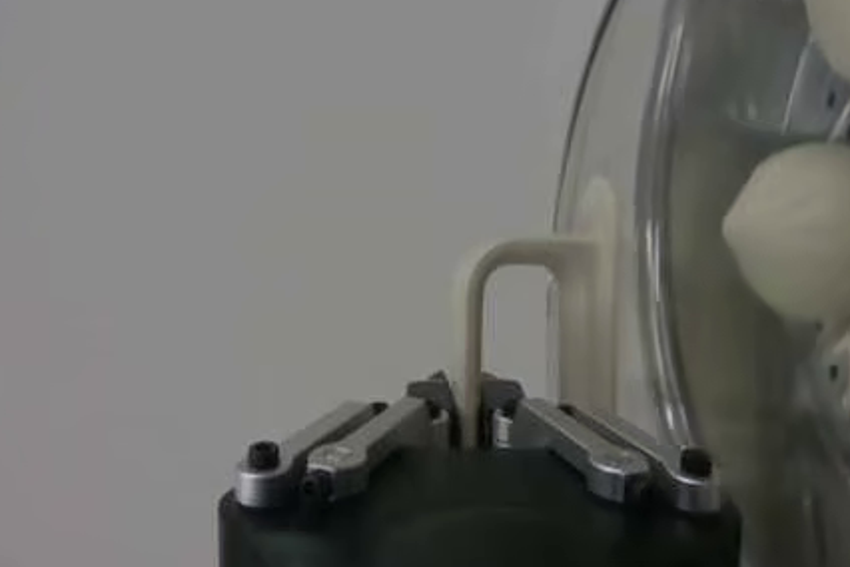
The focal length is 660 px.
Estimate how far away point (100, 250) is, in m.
0.52
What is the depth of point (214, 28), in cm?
53.3
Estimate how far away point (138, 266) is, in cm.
51.9
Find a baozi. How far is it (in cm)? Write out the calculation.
Location: (815, 232)
Edges: (790, 319), (827, 143)
Size in pixels = √((827 - 790)² + (319 - 143)²) = 180 px
Physical size ≈ 7.1 cm
Depth = focal length · physical size / size in pixels = 660 · 7.1 / 180 = 26.0 cm
